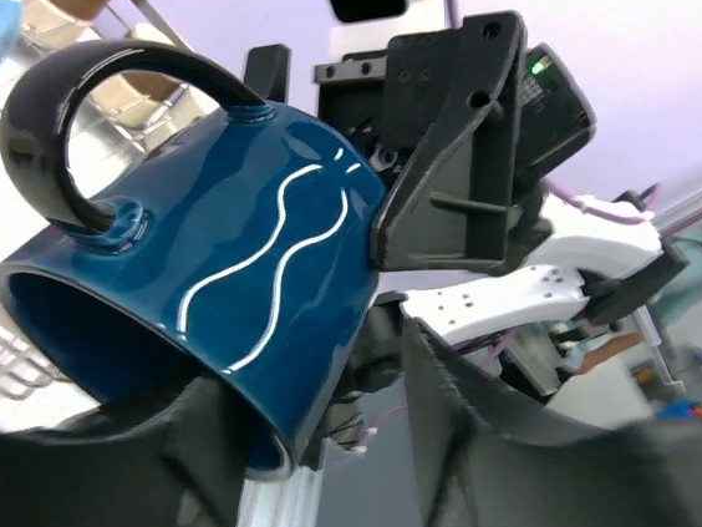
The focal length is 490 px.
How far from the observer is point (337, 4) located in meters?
0.244

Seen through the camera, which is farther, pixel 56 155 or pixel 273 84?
pixel 273 84

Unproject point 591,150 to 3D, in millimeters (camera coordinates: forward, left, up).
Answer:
(695, -348, 164)

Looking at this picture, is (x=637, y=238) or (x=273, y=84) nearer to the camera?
(x=273, y=84)

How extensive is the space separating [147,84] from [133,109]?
3.0cm

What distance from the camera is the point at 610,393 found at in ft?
8.780

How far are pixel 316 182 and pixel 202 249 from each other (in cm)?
3.9

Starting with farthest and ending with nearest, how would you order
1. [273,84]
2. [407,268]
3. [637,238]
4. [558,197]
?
[637,238] > [558,197] > [273,84] > [407,268]

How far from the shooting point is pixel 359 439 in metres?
0.589

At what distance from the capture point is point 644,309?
1.889 feet

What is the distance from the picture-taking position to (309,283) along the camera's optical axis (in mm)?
123

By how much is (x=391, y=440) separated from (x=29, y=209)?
0.500 meters

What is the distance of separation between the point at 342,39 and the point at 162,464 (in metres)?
0.238

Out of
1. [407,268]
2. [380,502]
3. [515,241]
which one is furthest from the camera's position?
[380,502]

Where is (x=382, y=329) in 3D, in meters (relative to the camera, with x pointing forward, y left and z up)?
(0.484, -0.032, -0.066)

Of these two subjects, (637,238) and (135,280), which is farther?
(637,238)

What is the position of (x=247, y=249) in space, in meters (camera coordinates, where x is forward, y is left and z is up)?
(0.114, 0.024, 0.003)

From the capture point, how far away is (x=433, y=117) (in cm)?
20.7

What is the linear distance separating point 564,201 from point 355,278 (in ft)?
1.108

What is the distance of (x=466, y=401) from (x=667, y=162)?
0.775m

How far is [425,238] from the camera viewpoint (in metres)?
0.159

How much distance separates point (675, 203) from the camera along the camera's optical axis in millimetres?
731

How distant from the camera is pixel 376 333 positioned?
48.3 centimetres
